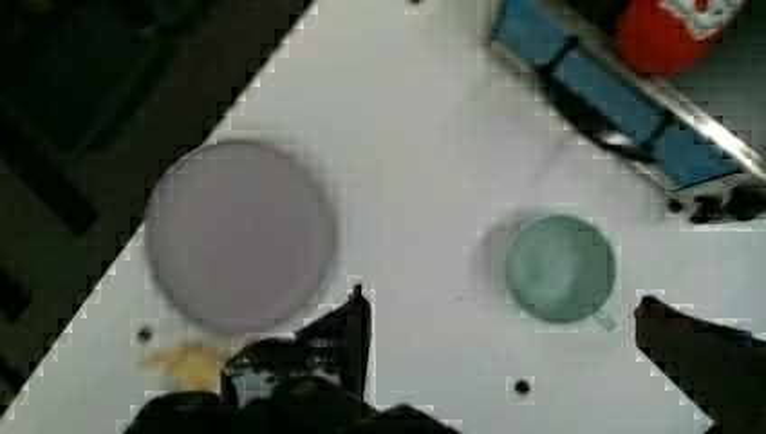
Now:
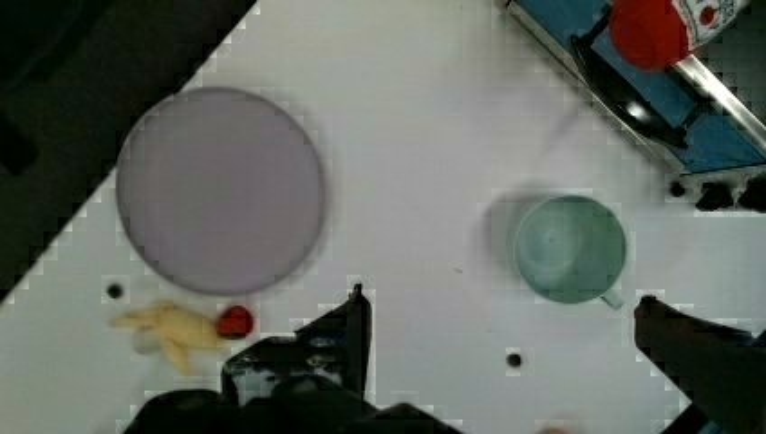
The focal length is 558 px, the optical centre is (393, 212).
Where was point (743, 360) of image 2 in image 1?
on the gripper
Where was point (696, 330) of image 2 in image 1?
on the gripper
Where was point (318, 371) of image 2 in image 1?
on the gripper
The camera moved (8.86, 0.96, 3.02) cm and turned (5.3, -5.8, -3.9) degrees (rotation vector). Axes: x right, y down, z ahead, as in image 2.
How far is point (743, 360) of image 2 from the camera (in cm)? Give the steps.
Same point in image 1: it moves with the camera, so can't triangulate
Estimated depth ≈ 12.1 cm
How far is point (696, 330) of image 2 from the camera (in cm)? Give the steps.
Same point in image 1: it moves with the camera, so can't triangulate
Estimated depth ≈ 14.0 cm
